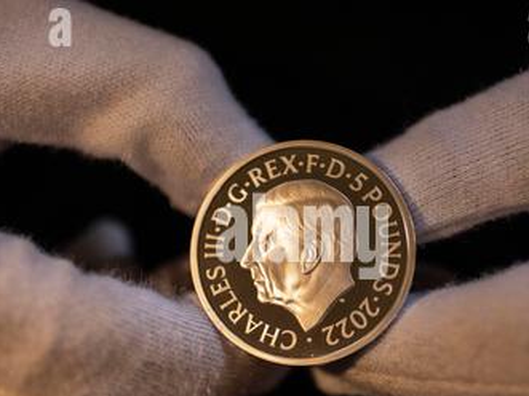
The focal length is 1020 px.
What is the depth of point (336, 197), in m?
0.174
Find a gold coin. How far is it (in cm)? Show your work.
Pixel: (302, 253)
Edge pixels: (226, 336), (381, 171)
Size in pixels = sqrt((381 - 226)**2 + (336 - 171)**2) = 226 px
Physical size ~ 3.9 cm
Distance from the camera = focal length * physical size / size in pixels = 1020 * 3.9 / 226 = 17.6 cm
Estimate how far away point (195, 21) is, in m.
0.202
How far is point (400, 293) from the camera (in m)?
0.172
